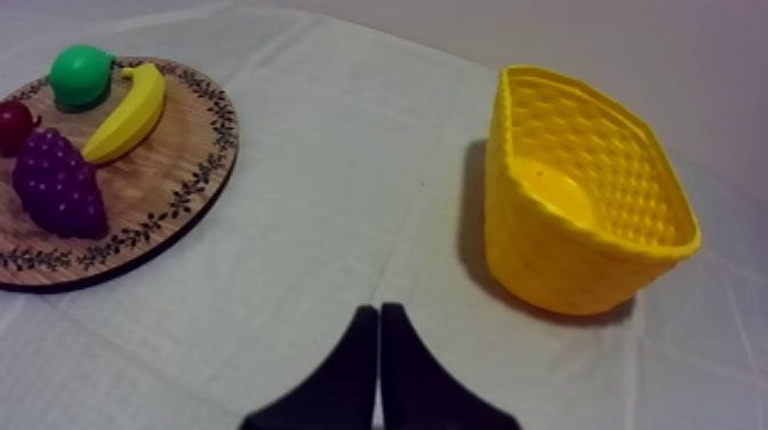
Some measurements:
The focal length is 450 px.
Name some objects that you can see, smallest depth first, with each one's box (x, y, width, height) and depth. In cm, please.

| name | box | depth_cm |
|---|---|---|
| purple toy grapes | [13, 128, 96, 111] | 24.3 |
| round wooden board | [0, 57, 239, 236] | 30.3 |
| yellow toy banana | [82, 63, 84, 101] | 32.8 |
| green toy lime | [48, 45, 66, 66] | 32.9 |
| yellow plastic basket | [486, 66, 215, 248] | 42.5 |

